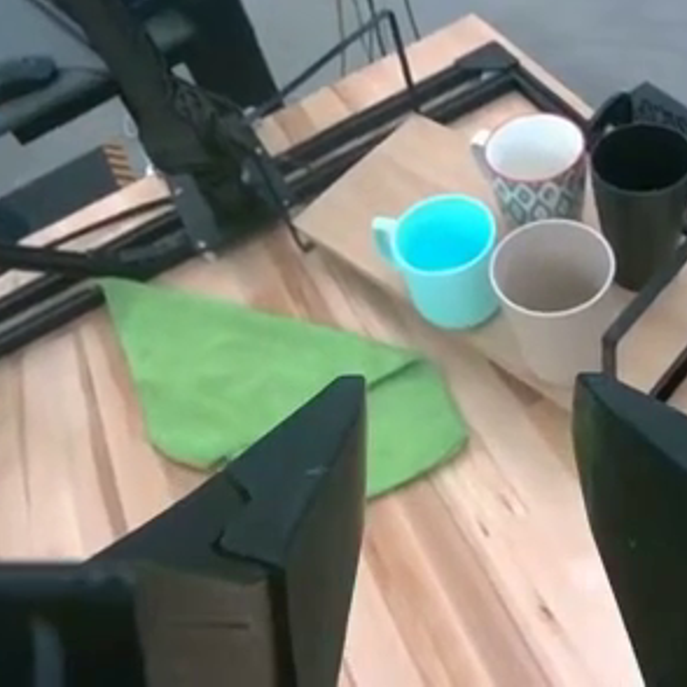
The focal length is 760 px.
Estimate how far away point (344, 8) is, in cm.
257.7
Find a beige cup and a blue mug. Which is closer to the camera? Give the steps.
Beige cup: at (552, 255), depth ≈ 57.0 cm
Blue mug: at (433, 244), depth ≈ 65.5 cm
Comparison: 57.0 < 65.5
Closer to the camera: beige cup
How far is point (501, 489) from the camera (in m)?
0.617
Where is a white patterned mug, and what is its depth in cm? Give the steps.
Location: (531, 150)
Endpoints: (485, 175), (585, 162)
Apparent size = √((585 − 485)² + (175 − 162)²) = 101 px
Real size ≈ 8.2 cm
Depth = focal length × real size / apparent size = 760 × 8.2 / 101 = 61.7 cm
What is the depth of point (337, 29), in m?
2.521
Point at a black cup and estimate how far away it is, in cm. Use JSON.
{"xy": [641, 150], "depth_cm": 59.8}
